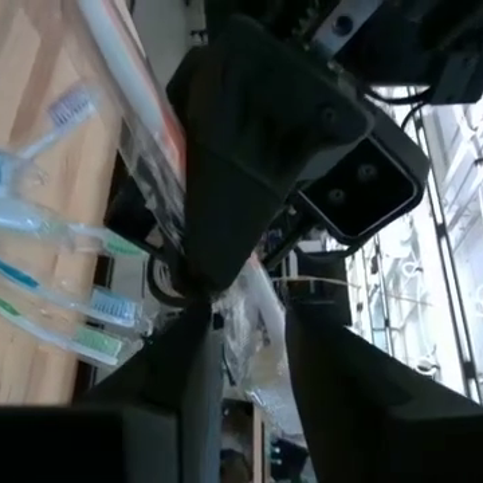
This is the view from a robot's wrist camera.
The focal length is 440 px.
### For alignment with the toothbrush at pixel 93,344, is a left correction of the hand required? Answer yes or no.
Yes.

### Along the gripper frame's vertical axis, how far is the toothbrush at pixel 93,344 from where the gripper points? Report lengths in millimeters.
Down by 89 millimeters.

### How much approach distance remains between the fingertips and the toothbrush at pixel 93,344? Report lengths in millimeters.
121 millimeters.

